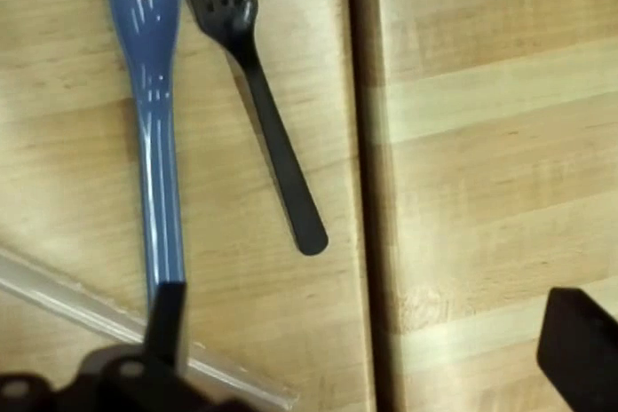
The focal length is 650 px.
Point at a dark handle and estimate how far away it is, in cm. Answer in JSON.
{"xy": [309, 232], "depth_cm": 29.9}
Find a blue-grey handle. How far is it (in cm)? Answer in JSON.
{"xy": [152, 88], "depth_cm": 25.3}
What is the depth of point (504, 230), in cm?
32.9
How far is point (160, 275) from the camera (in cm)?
28.5
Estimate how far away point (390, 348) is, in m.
0.348
